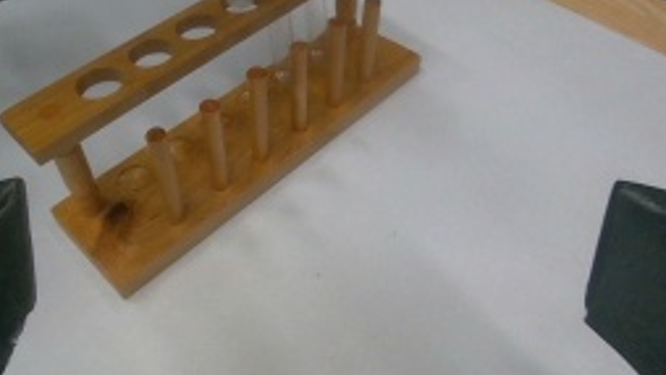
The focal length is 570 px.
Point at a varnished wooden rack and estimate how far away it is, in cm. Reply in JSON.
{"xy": [137, 213], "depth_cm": 29.9}
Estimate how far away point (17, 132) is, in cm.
24.4
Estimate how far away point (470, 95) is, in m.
0.362
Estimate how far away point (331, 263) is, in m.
0.286
